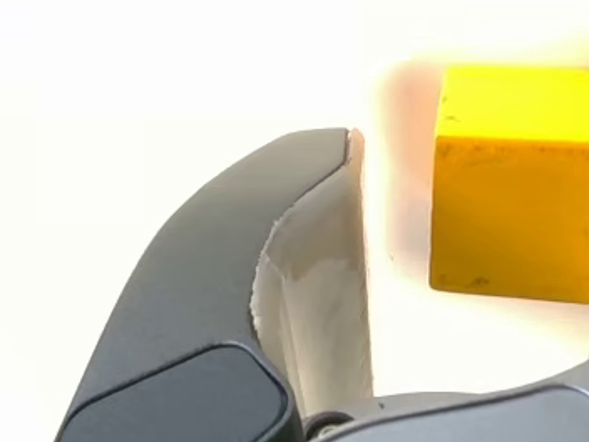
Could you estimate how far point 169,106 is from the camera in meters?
0.182

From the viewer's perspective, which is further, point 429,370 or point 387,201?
point 429,370

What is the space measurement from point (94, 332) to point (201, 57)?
122 millimetres

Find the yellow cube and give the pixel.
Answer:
(526, 188)

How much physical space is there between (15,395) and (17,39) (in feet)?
0.533

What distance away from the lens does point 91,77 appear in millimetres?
183

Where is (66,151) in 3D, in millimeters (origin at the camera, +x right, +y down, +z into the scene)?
(-68, -21, 200)

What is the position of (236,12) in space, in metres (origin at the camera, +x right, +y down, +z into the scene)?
(-0.014, -0.051, 0.161)

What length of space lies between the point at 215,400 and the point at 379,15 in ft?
0.358

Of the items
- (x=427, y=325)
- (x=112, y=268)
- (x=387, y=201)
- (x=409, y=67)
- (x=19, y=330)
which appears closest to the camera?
(x=409, y=67)

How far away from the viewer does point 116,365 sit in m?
0.076

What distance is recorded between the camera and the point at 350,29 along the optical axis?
0.155 metres

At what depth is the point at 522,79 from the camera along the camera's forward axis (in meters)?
0.138

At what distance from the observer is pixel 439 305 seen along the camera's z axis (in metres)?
0.196

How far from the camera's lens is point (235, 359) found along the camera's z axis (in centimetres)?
7.4

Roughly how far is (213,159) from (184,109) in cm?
1.6

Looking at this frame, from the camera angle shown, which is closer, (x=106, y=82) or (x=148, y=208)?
(x=106, y=82)

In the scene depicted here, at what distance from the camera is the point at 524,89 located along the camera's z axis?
132 millimetres
